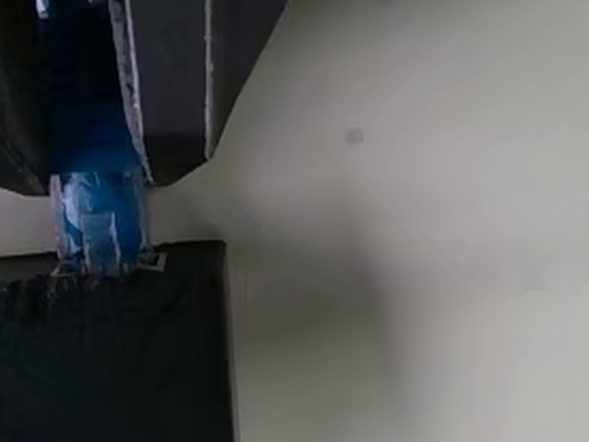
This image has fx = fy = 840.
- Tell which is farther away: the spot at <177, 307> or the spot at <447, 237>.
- The spot at <447, 237> is the more distant one.
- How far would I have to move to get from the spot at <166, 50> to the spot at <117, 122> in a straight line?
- Just about 0.026 metres.
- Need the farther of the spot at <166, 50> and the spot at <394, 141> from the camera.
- the spot at <394, 141>
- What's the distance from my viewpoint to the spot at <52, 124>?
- 0.091 metres from the camera.
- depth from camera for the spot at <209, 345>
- The camera is 0.091 metres from the spot at <209, 345>.
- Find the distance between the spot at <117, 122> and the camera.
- 0.092 metres.
